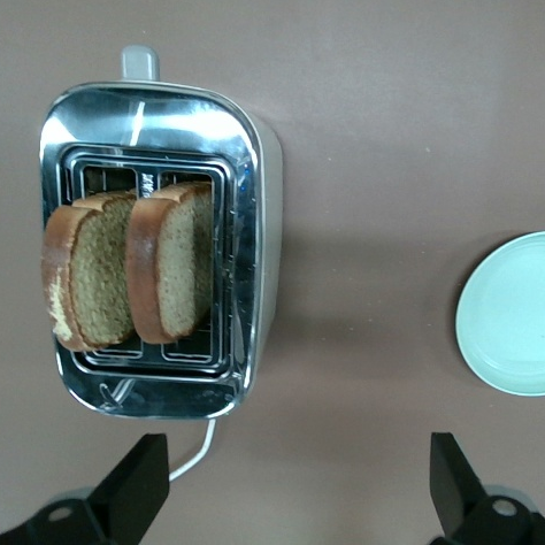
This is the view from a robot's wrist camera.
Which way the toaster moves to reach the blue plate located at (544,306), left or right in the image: right.
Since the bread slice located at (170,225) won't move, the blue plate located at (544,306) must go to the left in the image to meet it.
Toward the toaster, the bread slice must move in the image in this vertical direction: up.
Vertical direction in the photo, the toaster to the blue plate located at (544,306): down.
